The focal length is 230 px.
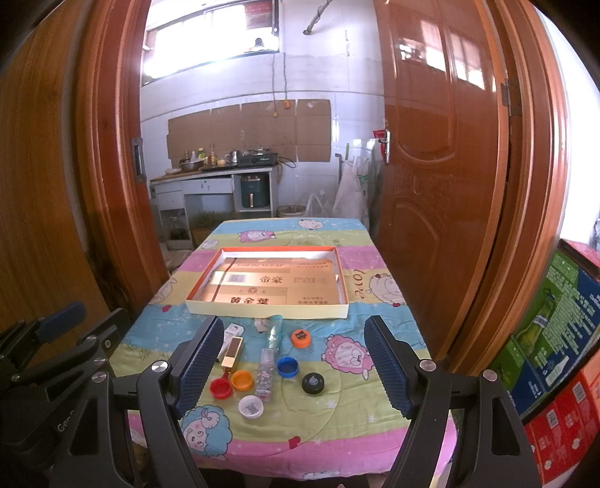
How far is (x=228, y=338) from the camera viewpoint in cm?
34.8

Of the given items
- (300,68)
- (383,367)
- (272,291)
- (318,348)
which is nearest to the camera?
(383,367)

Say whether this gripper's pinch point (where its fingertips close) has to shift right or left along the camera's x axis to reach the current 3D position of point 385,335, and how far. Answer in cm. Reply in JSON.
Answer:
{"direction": "right", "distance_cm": 3.9}

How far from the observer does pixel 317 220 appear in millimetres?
864

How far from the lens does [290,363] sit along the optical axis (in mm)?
310

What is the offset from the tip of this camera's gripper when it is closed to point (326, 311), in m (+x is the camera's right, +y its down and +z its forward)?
(0.052, 0.056, 0.258)

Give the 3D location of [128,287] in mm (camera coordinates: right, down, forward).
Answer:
(-351, 64, 391)

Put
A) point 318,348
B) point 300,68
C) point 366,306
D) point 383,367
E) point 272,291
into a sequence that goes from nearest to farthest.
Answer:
point 383,367, point 318,348, point 366,306, point 272,291, point 300,68

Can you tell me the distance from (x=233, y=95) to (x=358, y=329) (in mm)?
2474

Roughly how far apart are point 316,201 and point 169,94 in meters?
2.192

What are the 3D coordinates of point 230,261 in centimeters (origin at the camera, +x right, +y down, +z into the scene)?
(-17.0, 1.1, 58.7)

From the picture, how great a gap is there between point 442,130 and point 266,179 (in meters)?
1.574

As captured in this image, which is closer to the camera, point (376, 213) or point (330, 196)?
point (376, 213)

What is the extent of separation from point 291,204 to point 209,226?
85.4 cm

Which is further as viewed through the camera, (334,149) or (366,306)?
(334,149)

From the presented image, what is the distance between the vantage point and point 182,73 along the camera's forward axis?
175.7cm

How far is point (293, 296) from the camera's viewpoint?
1.486 feet

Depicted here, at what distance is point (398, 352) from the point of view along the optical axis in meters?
0.082

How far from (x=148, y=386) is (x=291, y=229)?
0.739 meters

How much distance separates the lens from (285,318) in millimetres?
400

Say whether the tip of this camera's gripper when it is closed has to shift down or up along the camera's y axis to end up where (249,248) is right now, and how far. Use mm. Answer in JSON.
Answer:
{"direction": "up", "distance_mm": 59}

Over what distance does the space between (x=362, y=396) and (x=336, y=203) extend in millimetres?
1671

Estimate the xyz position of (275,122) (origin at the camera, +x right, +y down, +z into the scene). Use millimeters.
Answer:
(-202, -1346, 2029)

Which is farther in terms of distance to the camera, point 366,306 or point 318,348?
point 366,306

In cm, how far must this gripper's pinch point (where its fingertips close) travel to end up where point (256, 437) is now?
19.9

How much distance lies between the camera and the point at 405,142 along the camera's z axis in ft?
2.759

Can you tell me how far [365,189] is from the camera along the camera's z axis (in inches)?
65.21
